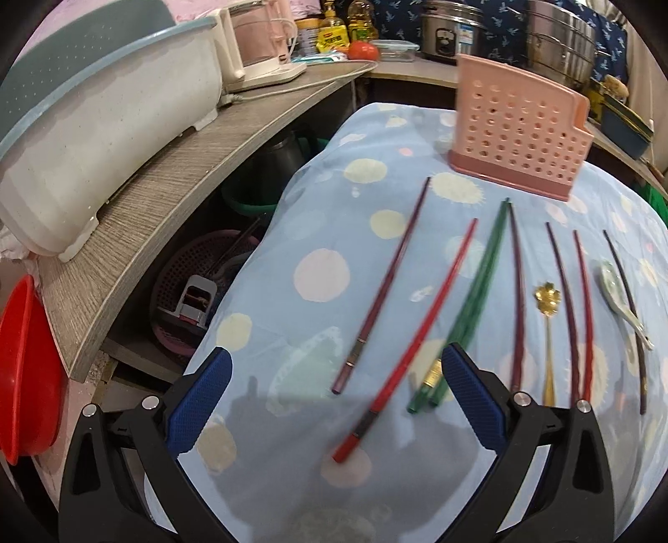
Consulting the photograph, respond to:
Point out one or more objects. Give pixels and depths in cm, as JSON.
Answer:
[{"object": "red chopstick", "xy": [416, 342], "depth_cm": 16.6}]

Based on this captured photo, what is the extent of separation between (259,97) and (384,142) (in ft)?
0.761

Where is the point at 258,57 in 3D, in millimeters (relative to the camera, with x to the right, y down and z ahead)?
(-186, -523, 444)

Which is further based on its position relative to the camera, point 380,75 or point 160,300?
point 380,75

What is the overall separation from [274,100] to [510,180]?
363 millimetres

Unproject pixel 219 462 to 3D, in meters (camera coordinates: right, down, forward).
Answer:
(-0.077, 0.129, 0.125)

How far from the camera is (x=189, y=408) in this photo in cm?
6.8

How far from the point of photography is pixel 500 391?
0.069 m

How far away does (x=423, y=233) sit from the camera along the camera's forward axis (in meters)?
0.220

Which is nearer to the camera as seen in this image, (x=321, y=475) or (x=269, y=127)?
(x=321, y=475)

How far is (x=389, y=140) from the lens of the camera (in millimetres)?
321

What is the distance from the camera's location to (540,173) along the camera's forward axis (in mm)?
220

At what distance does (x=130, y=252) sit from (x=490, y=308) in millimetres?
300

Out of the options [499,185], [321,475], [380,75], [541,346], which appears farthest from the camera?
[380,75]

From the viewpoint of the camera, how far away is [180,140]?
1.002 feet

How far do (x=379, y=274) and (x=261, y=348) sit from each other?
106mm

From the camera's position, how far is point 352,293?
0.194m

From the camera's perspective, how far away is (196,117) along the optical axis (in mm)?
287
